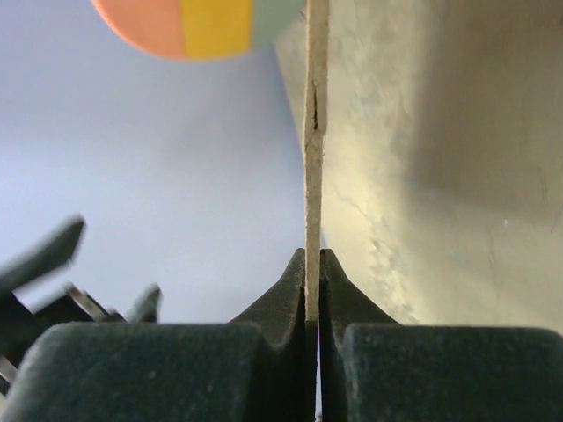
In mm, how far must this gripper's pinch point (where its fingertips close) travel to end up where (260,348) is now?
112

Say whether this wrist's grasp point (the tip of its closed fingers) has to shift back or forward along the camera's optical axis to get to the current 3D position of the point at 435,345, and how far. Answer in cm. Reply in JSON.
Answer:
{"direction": "back", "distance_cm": 11.7}

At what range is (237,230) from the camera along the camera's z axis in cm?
69.1

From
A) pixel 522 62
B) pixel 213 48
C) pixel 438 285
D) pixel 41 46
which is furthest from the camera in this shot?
pixel 41 46

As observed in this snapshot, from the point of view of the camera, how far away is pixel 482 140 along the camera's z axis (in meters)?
0.31

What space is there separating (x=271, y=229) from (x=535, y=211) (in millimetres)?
483

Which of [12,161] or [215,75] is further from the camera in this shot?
[215,75]

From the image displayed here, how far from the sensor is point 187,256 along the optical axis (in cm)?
66.9

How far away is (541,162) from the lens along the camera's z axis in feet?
0.87

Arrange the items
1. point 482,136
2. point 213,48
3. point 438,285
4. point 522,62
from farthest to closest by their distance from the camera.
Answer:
point 213,48, point 438,285, point 482,136, point 522,62

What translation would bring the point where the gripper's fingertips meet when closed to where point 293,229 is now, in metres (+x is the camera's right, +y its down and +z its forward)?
(0.011, 0.017, 0.575)

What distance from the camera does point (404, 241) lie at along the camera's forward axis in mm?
465

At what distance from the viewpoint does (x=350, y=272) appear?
0.65 m

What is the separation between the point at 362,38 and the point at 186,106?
33.3 centimetres

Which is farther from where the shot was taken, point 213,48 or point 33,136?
point 33,136

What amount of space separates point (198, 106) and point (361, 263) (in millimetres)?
371

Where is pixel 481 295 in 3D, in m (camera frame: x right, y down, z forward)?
(0.202, 0.086, 0.365)

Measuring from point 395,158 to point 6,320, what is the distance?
1.318ft

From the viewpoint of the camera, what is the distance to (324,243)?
714mm

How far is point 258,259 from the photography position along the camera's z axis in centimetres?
70.9

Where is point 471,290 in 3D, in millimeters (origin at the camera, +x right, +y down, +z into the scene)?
(197, 82, 376)

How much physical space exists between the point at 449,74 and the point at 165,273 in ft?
1.74

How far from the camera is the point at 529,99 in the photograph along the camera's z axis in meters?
0.26

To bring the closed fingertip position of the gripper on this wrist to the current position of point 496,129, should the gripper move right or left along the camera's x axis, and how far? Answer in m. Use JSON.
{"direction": "right", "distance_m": 0.160}

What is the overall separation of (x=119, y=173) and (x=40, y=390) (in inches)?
25.14

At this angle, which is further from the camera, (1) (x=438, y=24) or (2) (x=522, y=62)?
(1) (x=438, y=24)

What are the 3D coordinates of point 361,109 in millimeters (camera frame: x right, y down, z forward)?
(98, -125, 464)
